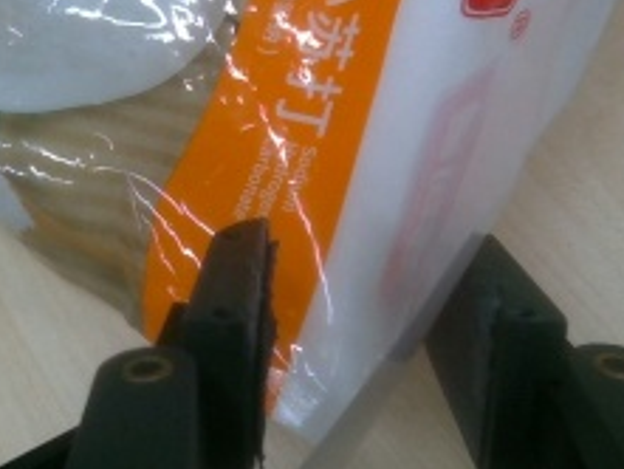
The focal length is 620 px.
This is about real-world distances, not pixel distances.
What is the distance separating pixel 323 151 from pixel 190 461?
0.079m

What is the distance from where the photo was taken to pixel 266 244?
0.097m

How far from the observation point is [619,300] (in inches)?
4.68

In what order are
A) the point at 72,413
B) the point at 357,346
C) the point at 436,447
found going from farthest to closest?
the point at 72,413 > the point at 436,447 > the point at 357,346

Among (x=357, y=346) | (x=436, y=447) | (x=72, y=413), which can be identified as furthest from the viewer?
(x=72, y=413)

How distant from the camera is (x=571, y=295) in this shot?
122 mm

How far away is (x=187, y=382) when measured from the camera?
0.067 meters

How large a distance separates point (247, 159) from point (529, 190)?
0.192 feet

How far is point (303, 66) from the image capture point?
128mm

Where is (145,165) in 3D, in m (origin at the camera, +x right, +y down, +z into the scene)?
(-0.035, -0.015, 0.129)

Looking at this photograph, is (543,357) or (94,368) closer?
(543,357)

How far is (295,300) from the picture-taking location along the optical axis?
3.85 inches

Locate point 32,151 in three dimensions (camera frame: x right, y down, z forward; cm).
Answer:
(-6.1, -1.8, 13.1)

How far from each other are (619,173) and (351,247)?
0.063m

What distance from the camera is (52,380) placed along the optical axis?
0.154 meters

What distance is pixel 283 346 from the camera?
0.100 meters

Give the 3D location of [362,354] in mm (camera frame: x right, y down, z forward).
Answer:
(8, 18, 95)

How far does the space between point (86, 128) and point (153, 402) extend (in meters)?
0.085

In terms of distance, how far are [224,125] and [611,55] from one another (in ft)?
0.267

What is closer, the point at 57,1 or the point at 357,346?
the point at 357,346

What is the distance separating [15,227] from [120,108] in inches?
1.48

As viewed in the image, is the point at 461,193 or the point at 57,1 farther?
the point at 57,1

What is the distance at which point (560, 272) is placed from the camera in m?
0.123
